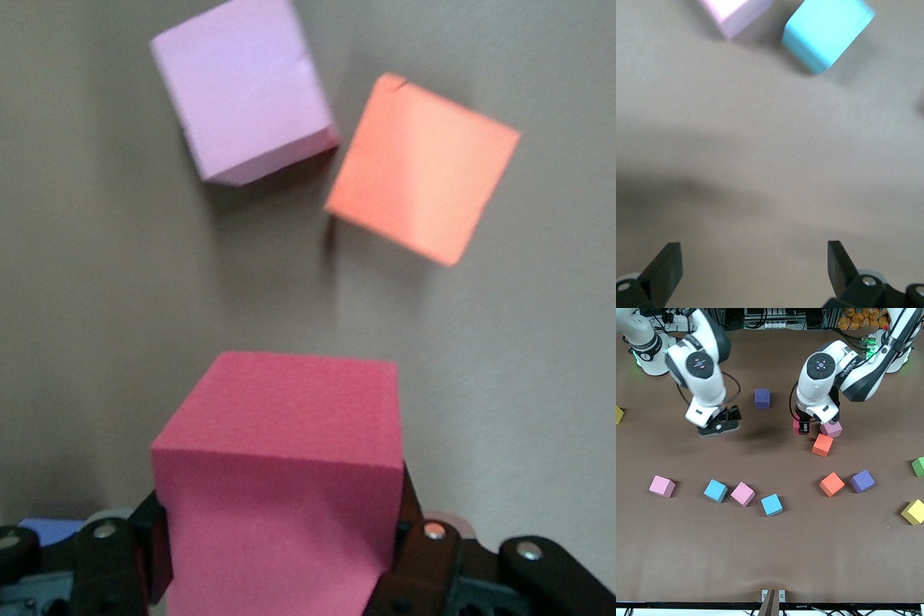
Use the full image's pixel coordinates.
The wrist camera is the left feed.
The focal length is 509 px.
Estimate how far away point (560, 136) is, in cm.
25.7
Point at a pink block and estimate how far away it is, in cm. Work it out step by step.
Position in the image: (244, 82)
Edges: (178, 113), (312, 62)
Size in pixels = √((312 - 178)² + (113 - 62)²) = 143 px
Real size ≈ 6.0 cm
Depth = focal length · real size / size in pixels = 509 · 6.0 / 143 = 21.4 cm
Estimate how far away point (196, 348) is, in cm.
29.8
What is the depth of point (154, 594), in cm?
11.5
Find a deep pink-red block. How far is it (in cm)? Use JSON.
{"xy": [280, 466], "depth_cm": 11.5}
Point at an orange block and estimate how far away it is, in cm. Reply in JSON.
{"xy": [423, 169], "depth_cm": 21.0}
